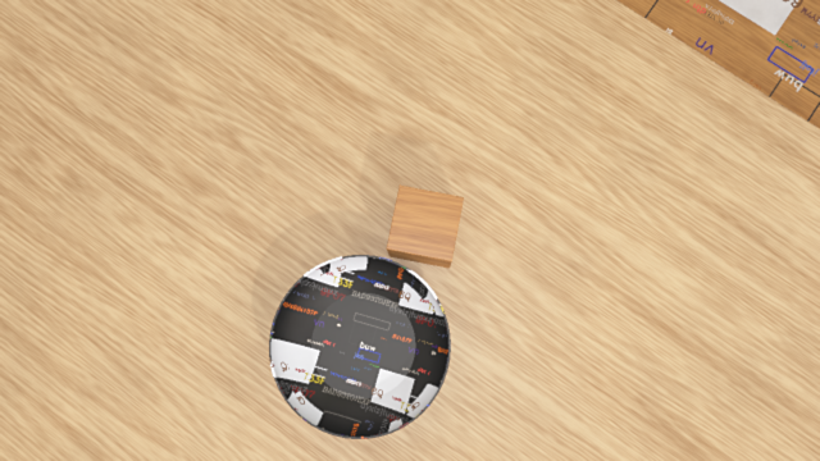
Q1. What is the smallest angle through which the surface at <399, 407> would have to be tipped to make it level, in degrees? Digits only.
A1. 43

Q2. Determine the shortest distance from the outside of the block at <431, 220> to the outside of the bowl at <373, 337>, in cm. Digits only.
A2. 0.5

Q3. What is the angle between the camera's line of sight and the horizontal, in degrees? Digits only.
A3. 81

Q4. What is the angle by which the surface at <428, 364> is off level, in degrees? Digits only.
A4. 41

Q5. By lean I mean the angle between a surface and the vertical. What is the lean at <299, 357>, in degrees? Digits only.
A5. 53

